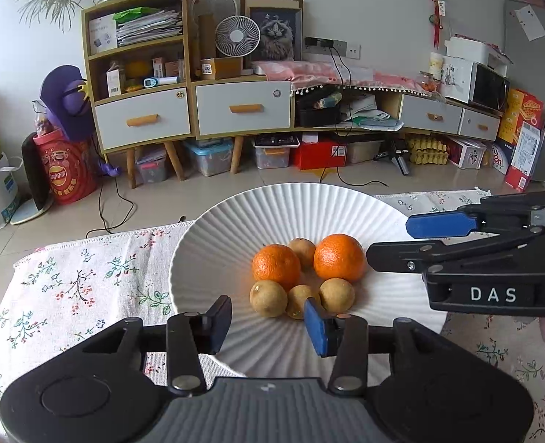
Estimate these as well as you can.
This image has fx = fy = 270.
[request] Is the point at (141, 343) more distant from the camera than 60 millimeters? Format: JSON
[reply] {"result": true}
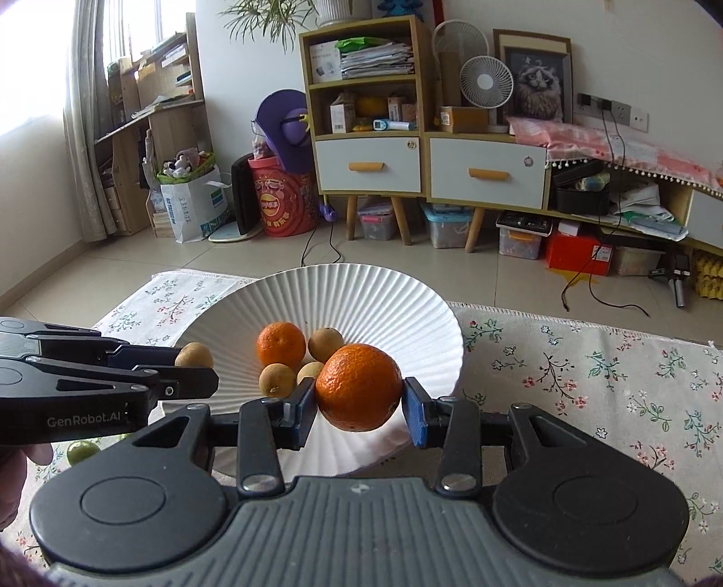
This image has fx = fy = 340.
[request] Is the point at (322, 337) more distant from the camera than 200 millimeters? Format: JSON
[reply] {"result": true}
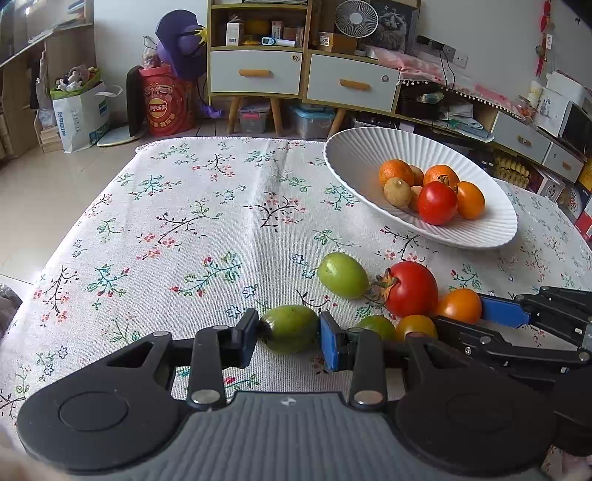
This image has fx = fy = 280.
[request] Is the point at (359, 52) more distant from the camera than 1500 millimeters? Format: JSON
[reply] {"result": false}
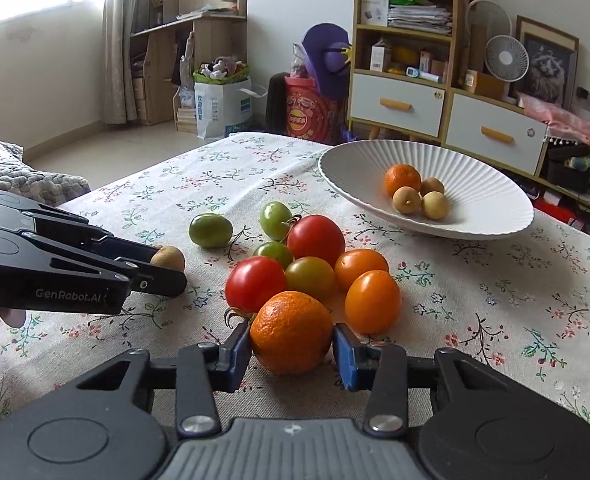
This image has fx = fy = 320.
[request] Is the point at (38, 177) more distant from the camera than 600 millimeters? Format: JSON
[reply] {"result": false}
